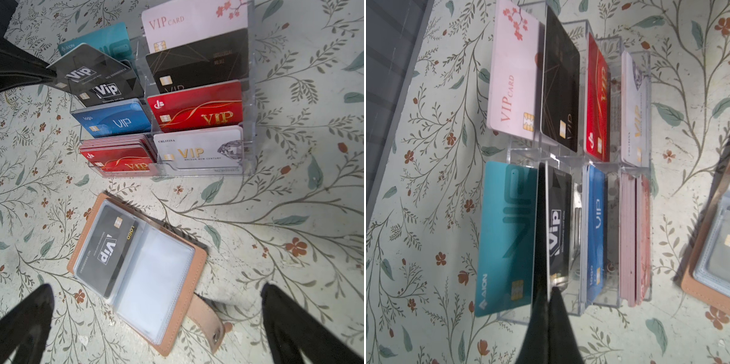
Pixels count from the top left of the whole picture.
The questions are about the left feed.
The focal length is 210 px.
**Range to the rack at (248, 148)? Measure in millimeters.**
234mm or so.

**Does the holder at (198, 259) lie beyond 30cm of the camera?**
no

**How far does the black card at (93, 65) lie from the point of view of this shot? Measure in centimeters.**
About 18.4cm from the camera.

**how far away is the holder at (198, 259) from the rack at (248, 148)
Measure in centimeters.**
It comes to 12.1cm.

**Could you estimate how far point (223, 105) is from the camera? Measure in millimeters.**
Roughly 198mm.

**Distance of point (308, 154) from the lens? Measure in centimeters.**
Approximately 22.1cm.

